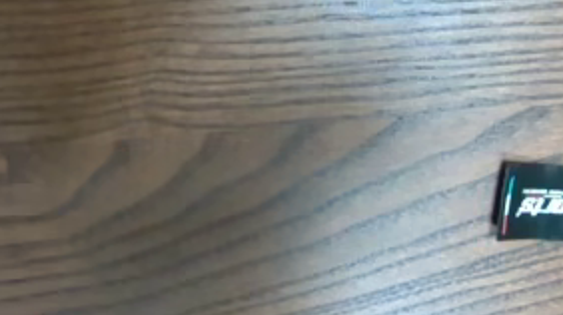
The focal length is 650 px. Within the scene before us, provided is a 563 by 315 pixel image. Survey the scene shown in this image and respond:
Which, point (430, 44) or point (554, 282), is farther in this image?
point (554, 282)

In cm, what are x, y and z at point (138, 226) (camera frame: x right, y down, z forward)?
(-4.8, 2.4, 23.6)

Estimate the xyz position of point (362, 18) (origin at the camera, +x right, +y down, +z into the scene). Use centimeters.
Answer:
(2.7, -4.7, 21.6)

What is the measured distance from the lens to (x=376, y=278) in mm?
243

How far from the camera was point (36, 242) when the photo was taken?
23.8cm

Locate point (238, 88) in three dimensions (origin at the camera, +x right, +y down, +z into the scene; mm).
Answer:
(-14, -23, 222)

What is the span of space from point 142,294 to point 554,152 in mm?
158

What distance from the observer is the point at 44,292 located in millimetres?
243

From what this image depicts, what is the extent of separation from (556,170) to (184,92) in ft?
0.448

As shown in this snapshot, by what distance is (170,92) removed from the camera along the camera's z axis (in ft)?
0.730

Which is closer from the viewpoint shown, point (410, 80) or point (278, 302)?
point (410, 80)

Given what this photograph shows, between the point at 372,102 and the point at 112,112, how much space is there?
8.7 centimetres

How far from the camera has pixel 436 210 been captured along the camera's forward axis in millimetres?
236

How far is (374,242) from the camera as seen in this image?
0.784 ft

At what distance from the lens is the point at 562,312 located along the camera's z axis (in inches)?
9.79

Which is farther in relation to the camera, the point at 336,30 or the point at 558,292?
the point at 558,292

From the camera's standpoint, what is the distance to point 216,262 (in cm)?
24.1

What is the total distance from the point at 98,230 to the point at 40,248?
0.067 ft

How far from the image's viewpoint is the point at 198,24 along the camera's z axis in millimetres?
216

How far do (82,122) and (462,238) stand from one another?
0.140m

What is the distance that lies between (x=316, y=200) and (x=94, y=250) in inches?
3.10
